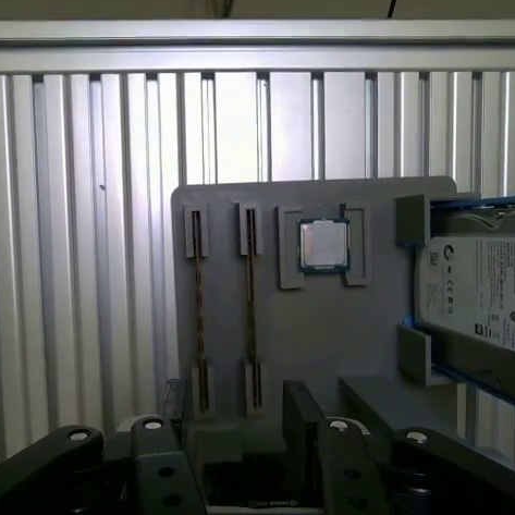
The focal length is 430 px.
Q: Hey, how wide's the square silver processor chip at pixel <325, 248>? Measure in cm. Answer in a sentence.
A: The square silver processor chip at pixel <325, 248> measures 3.3 cm across.
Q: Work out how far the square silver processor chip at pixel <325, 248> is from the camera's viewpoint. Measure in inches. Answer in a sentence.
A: Along the camera's viewing axis, the square silver processor chip at pixel <325, 248> is 11.7 in out.
